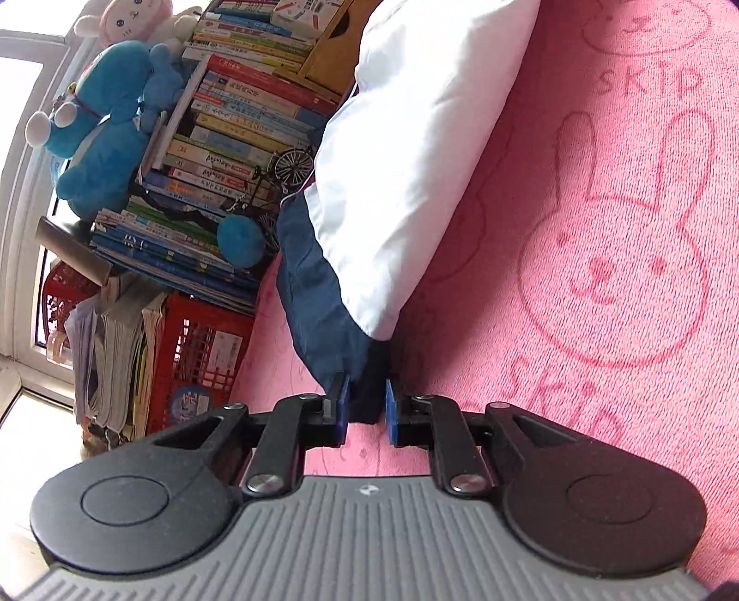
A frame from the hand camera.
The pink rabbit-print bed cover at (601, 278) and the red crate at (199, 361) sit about five hundred twenty millimetres from each other.
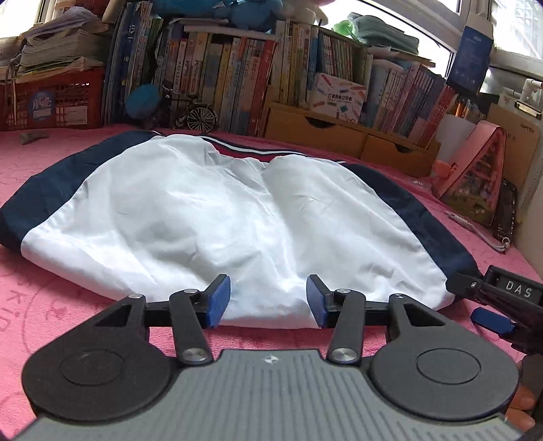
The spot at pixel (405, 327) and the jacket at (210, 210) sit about one hundred seventy millimetres from each other.
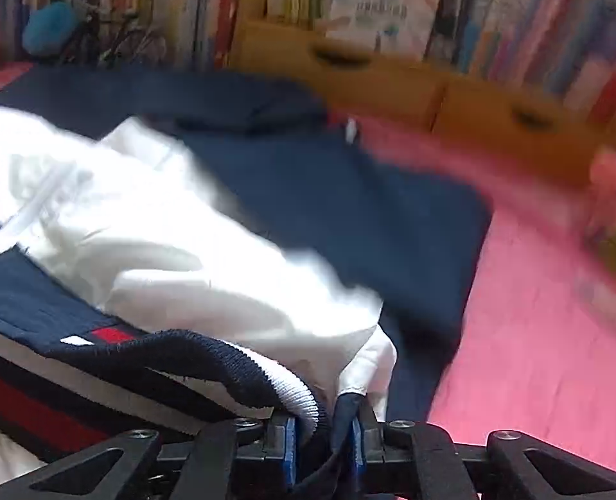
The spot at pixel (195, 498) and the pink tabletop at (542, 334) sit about three hundred nineteen millimetres from each other.
